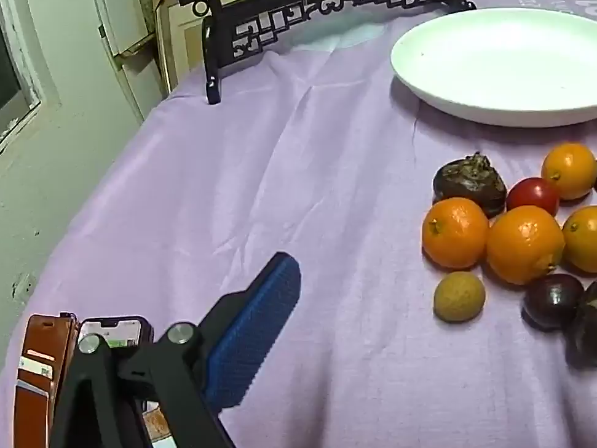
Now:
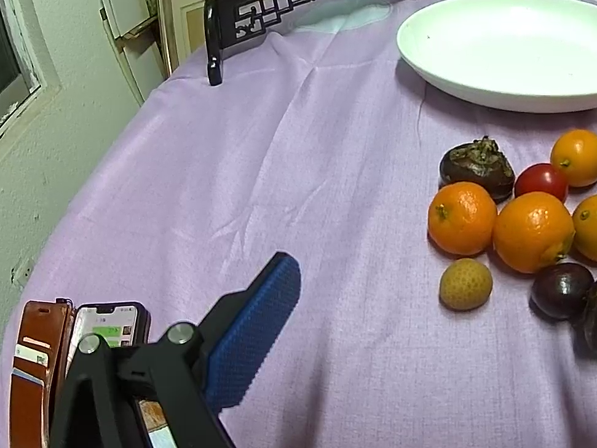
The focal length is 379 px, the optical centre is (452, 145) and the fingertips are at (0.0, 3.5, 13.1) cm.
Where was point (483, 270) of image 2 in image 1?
[476, 283]
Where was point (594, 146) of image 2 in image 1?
[584, 159]
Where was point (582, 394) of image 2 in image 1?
[575, 401]
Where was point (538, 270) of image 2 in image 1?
[529, 281]
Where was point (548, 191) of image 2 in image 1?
[538, 205]
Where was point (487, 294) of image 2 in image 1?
[480, 305]
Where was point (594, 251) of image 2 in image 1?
[584, 261]
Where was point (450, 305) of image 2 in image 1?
[444, 317]
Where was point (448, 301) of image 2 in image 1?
[442, 313]
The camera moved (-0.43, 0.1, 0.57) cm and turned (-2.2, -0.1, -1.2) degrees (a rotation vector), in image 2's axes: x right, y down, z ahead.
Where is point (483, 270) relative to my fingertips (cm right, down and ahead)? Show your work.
In image 1: (476, 283)
Lens distortion: small
Without the rotation = (476, 283) rotated by (2.2, 0.1, 1.2) degrees = (474, 267)
Shift in x = 474 − 483 = -9 px, too small to triangulate
Estimated depth ≈ 17.4 cm
Right of the camera ≈ 1.5 cm
Down from the camera ≈ 6.0 cm
Offset = (right, down, depth) − fingertips = (1.5, 6.0, 17.4) − (0.0, 3.5, 13.1) = (1.5, 2.5, 4.3) cm
Between the fingers? no
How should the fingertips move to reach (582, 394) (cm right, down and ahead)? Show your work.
In image 1: (575, 401)
Lens distortion: too large to triangulate
Estimated depth ≈ 13.4 cm
Right of the camera ≈ 5.8 cm
Down from the camera ≈ 11.0 cm
Offset = (right, down, depth) − fingertips = (5.8, 11.0, 13.4) − (0.0, 3.5, 13.1) = (5.8, 7.5, 0.3) cm
Between the fingers? no
